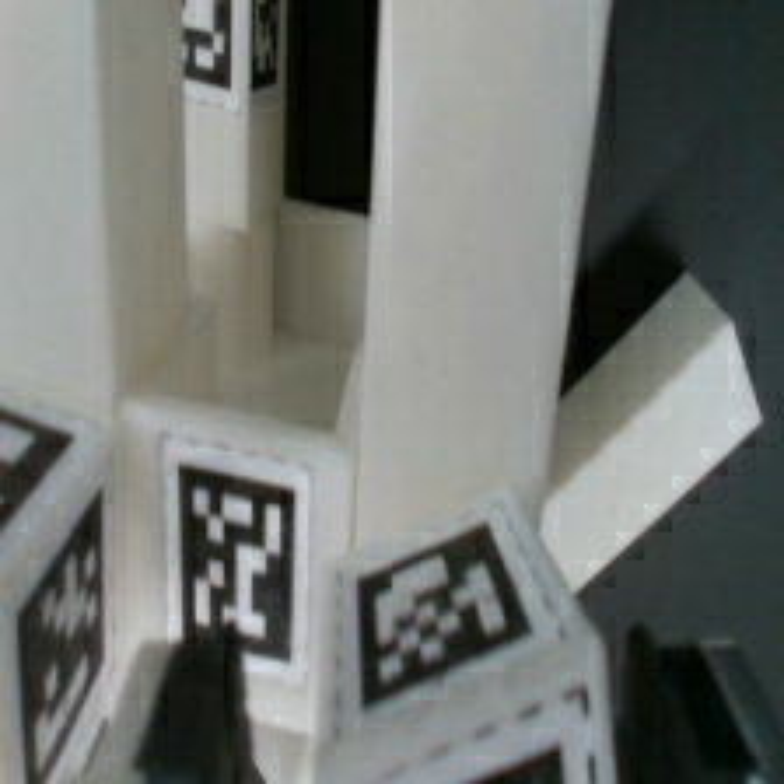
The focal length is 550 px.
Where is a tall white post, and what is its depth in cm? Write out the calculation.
Pixel: (474, 246)
Endpoints: (369, 264), (572, 276)
Apparent size = sqrt((572 - 369)**2 + (276 - 264)**2) = 203 px
Actual size ~ 3.2 cm
Distance = focal length * actual size / apparent size = 550 * 3.2 / 203 = 8.7 cm
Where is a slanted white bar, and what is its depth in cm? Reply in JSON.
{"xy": [649, 421], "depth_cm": 16.4}
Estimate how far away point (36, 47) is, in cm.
8.6
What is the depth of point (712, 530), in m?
0.201
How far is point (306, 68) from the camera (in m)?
0.179
